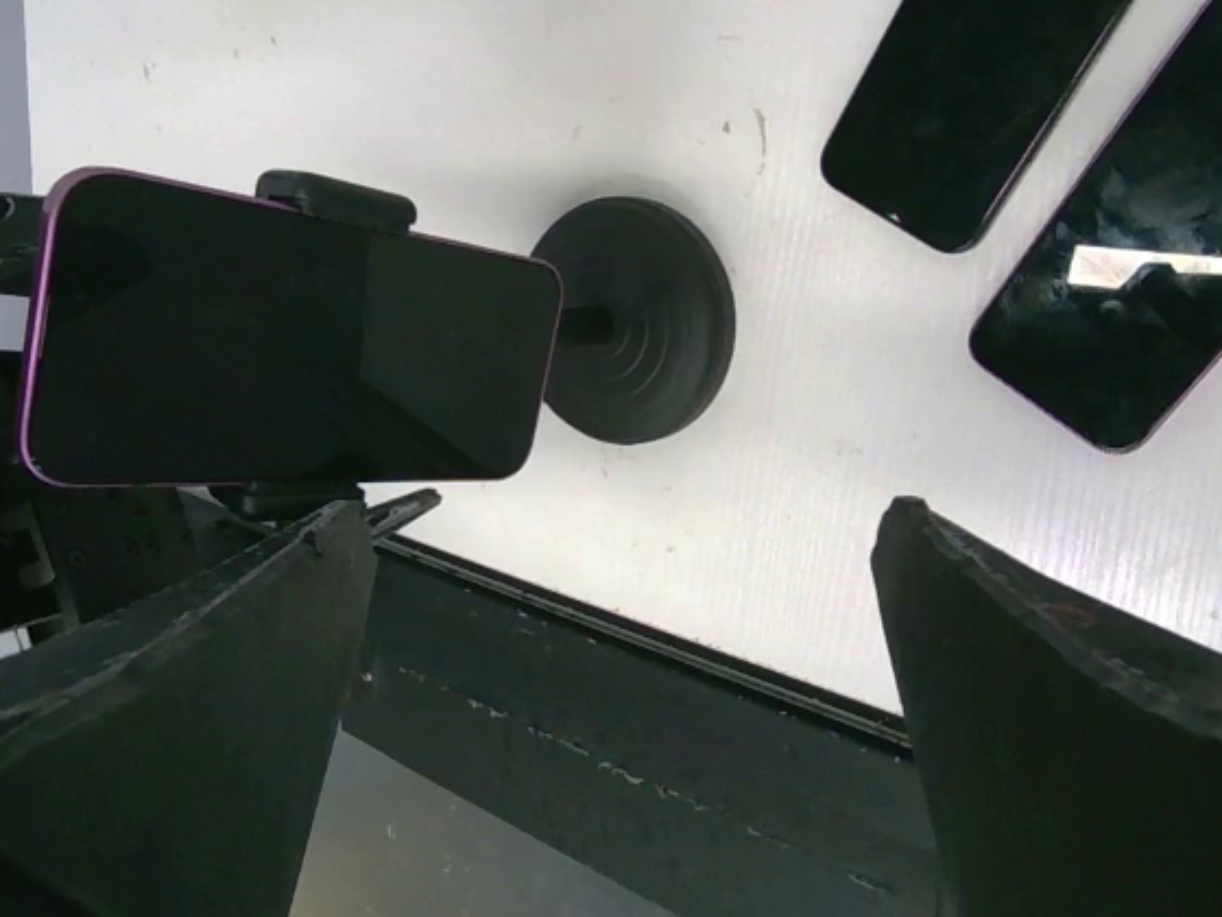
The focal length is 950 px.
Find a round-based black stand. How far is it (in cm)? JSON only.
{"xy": [651, 313], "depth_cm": 41.9}
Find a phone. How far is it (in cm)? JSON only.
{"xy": [271, 346], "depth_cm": 23.4}
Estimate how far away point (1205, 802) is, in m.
0.065
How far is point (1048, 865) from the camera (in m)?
0.089
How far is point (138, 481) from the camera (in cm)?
21.3
